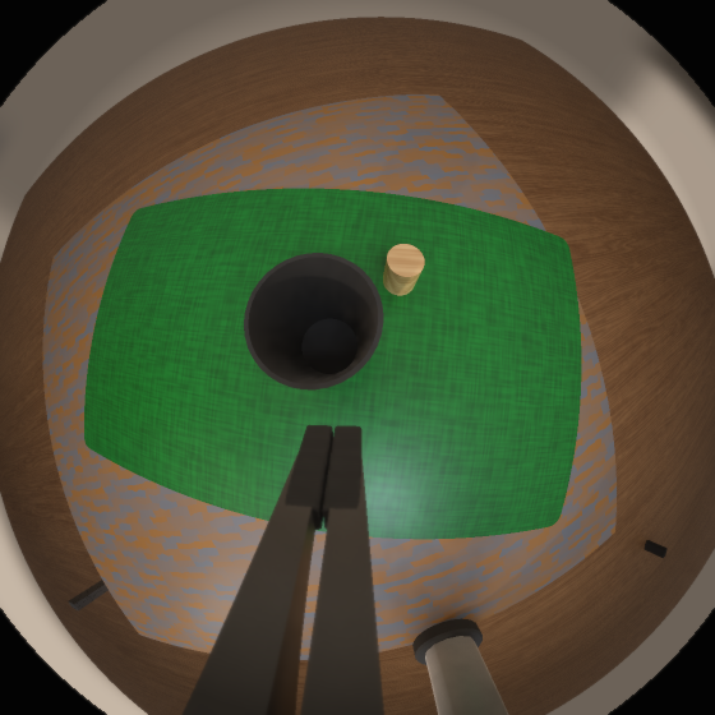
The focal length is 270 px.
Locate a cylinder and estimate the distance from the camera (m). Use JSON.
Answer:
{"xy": [402, 268], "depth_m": 0.214}

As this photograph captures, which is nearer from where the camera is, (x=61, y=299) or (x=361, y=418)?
(x=361, y=418)

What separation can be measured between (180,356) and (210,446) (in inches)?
3.97

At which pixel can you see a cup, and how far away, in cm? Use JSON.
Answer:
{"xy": [313, 321], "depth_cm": 24.4}

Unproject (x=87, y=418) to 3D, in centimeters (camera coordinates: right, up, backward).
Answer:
(-38.4, -8.6, -24.1)

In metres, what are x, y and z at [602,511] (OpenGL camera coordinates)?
(0.339, -0.213, -0.222)

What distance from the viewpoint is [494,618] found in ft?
2.470

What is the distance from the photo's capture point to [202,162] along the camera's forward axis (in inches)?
11.53

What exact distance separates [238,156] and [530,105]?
8.232ft

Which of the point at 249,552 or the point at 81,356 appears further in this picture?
the point at 81,356

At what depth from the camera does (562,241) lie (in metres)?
0.267

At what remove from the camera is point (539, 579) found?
21.3 centimetres

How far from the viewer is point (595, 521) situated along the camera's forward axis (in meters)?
0.220

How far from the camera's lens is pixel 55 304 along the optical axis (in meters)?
0.270

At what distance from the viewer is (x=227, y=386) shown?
24.7 centimetres

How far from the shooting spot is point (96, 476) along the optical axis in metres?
0.233

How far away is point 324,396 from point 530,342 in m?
0.221

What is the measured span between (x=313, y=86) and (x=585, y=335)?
83.08 inches

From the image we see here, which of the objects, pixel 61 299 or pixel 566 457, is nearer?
pixel 566 457
